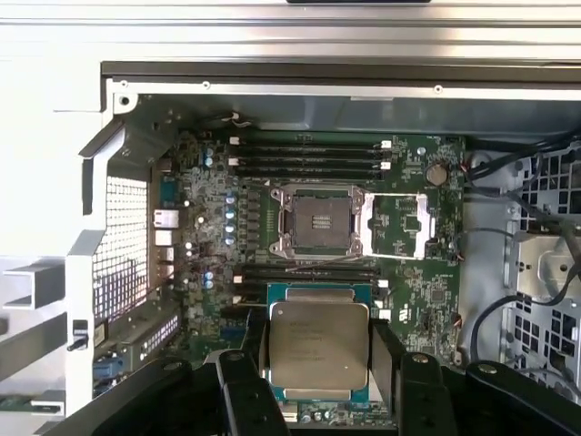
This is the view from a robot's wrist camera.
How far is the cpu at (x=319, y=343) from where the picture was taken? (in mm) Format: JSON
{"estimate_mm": 157}
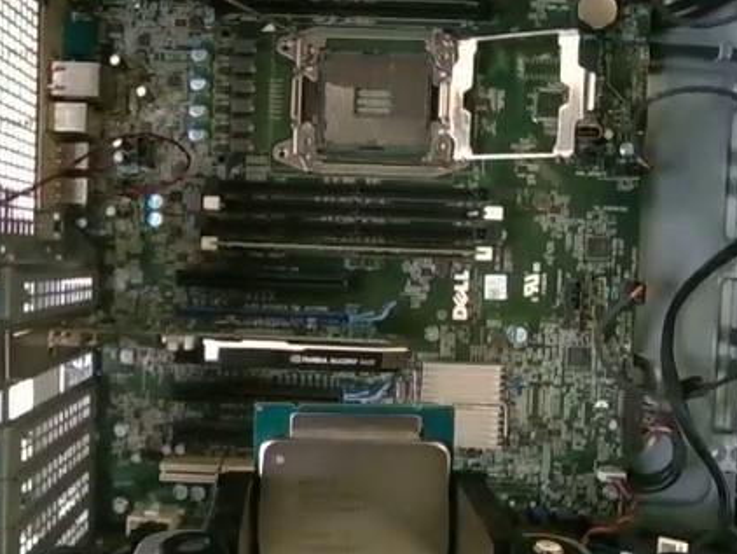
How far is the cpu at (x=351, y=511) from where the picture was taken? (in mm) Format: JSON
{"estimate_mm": 156}
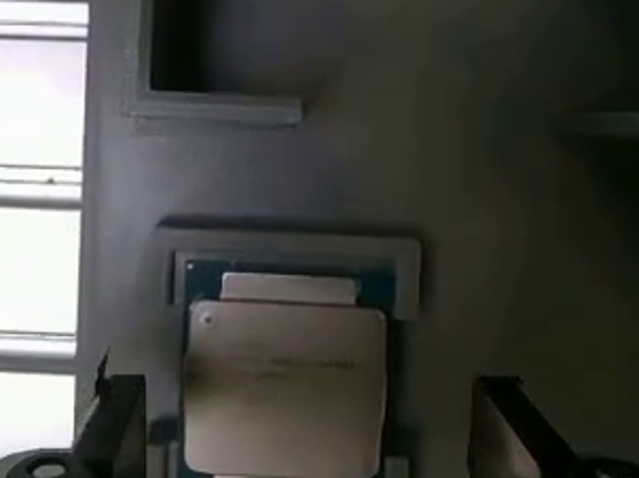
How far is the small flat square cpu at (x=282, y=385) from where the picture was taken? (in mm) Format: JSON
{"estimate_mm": 181}
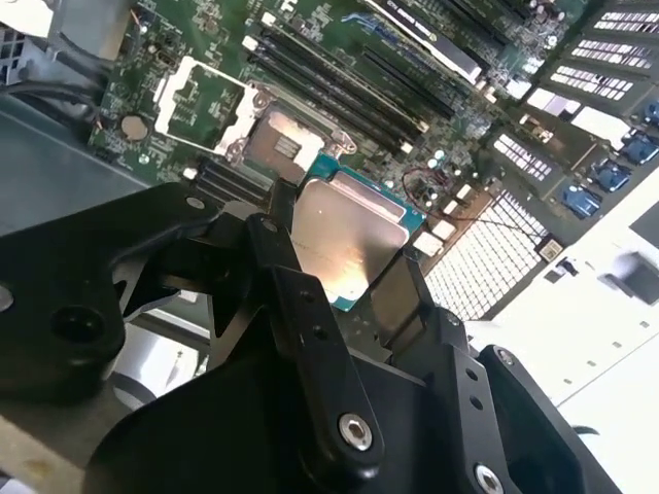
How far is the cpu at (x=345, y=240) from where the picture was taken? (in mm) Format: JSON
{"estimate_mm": 141}
